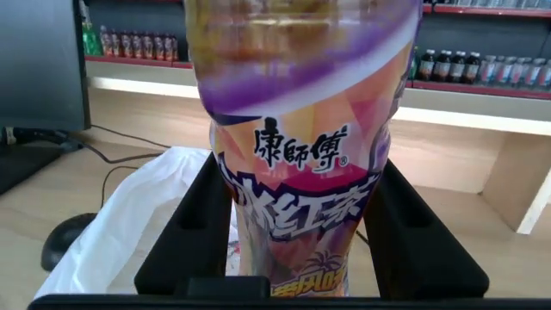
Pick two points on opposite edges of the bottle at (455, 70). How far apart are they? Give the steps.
Actual size ~ 17.4 cm
Endpoints: (453, 82), (461, 51)
Apparent size = sqrt((461 - 453)**2 + (82 - 51)**2) = 32 px
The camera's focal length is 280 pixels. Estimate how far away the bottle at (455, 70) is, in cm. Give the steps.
Distance = focal length * actual size / apparent size = 280 * 17.4 / 32 = 152.2 cm
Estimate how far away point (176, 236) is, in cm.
7.9
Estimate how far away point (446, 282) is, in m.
0.066
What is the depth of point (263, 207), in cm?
8.6
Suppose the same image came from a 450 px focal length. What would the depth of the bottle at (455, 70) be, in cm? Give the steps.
Distance = focal length * actual size / apparent size = 450 * 17.4 / 32 = 244.7 cm
